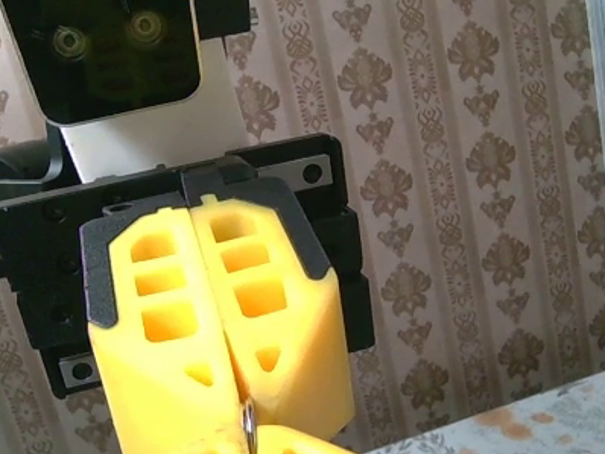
(1) what depth is point [303, 448] at
Answer in centimeters. Reply in plain English.
Solution: 8 cm, roughly.
(2) How far is point [421, 287] from me, looking through this camera in centimeters? Reply in plain English.
Solution: Estimated at 78 cm.
(3) Which is further into the scene, point [514, 424] or point [50, 337]? Reply in plain English.
Solution: Point [514, 424] is more distant.
(4) Depth of point [108, 225] from the viewer in centimeters? Reply in plain English.
Solution: 14 cm or so.
(5) I want to know how far point [307, 61] is from the camera. Answer in centimeters. Reply in plain English.
Solution: The depth is 70 cm.
